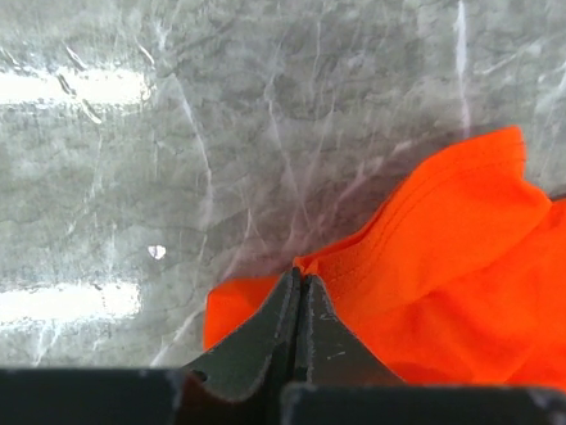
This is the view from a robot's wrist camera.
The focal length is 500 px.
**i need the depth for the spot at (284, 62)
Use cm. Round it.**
21

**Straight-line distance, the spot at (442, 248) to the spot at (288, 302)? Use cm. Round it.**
13

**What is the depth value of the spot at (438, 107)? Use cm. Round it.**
23

